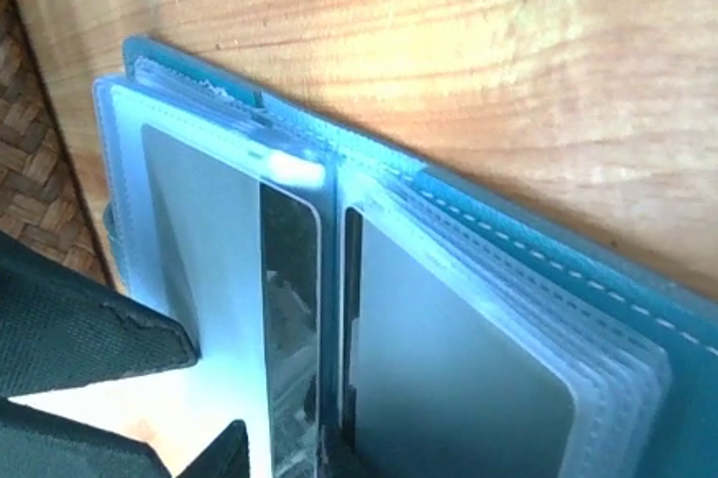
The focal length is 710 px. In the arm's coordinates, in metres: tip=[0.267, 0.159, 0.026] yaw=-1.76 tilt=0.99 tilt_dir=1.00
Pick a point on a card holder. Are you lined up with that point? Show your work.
Card holder: at (580, 413)
Where the gripper would land if it went straight down: (294, 431)
Offset right in the image ≈ 0.067 m
Offset up in the image ≈ 0.049 m
Image right, in the arm's axes = (cos(yaw), sin(yaw)) = (cos(-1.76), sin(-1.76)) = (-0.188, -0.982)
Image up, in the arm's axes = (-sin(yaw), cos(yaw)) = (0.982, -0.188)
Move = offset right * image right + offset up * image up = 0.067 * (-0.188, -0.982) + 0.049 * (0.982, -0.188) = (0.036, -0.075) m
New position = tip + move = (0.267, 0.159) + (0.036, -0.075) = (0.303, 0.084) m
Distance to move = sqrt(0.036^2 + (-0.075)^2) = 0.083 m
Lined up (within 0.02 m)? 0.083 >= 0.02, so no
